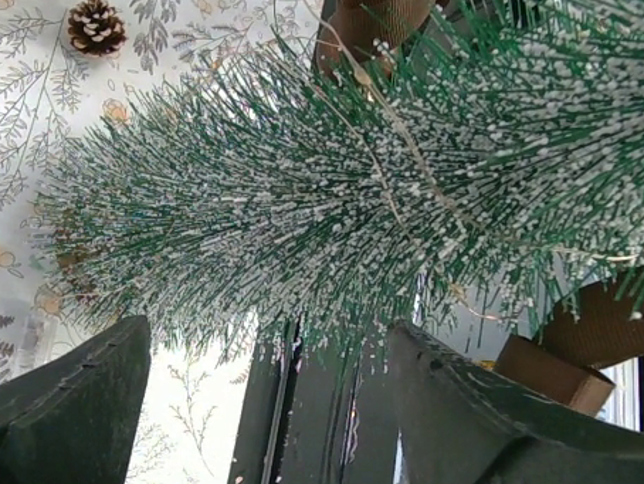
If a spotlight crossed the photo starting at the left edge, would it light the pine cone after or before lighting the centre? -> before
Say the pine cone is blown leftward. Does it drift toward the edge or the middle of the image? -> the edge
